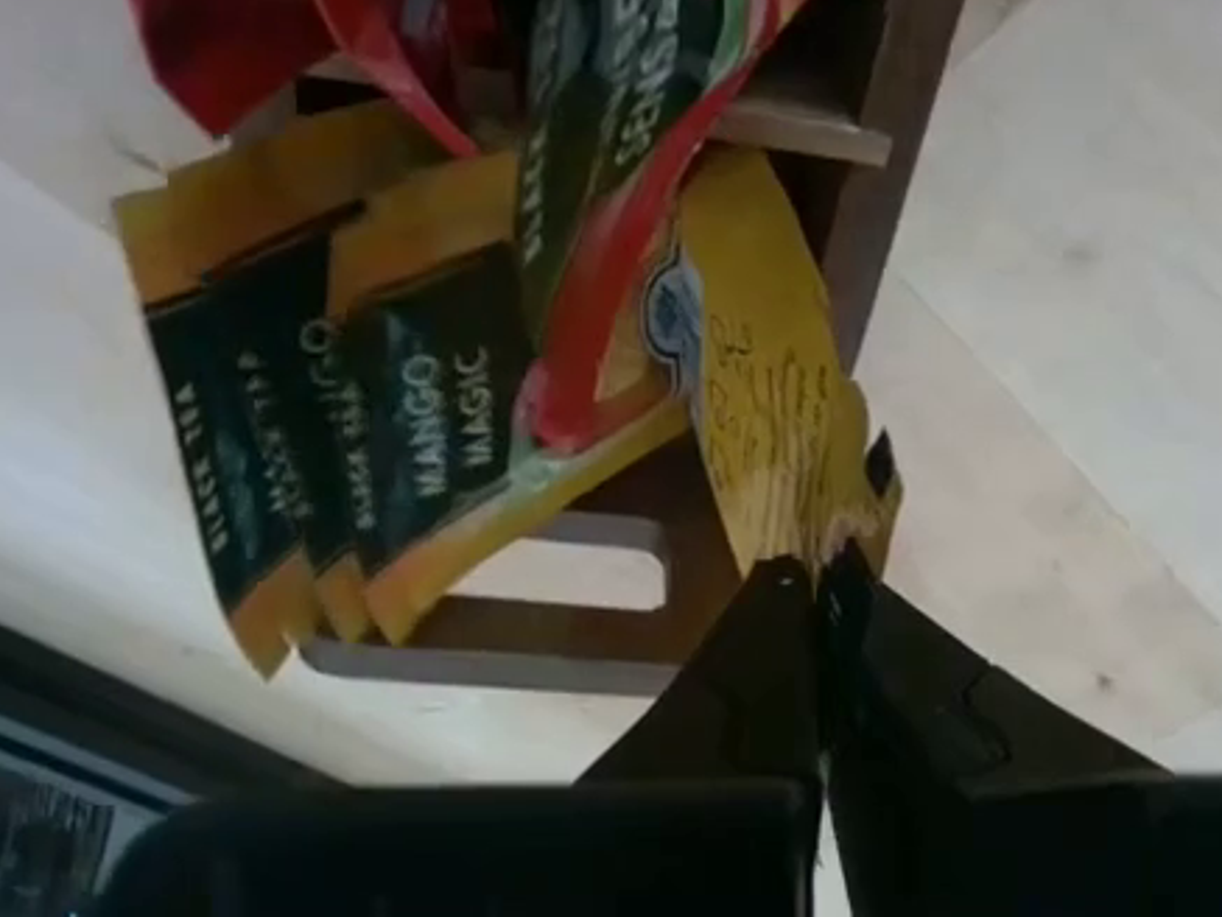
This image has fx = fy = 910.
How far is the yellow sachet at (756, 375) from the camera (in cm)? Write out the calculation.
Real size ≈ 1.6 cm
Opposite edges: (694, 397), (833, 348)
Apparent size = √((833 - 694)² + (397 - 348)²) = 147 px
Depth = focal length × real size / apparent size = 910 × 1.6 / 147 = 9.9 cm
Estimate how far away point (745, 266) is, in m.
0.100
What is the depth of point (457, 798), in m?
0.035
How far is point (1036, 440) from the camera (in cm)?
19.2
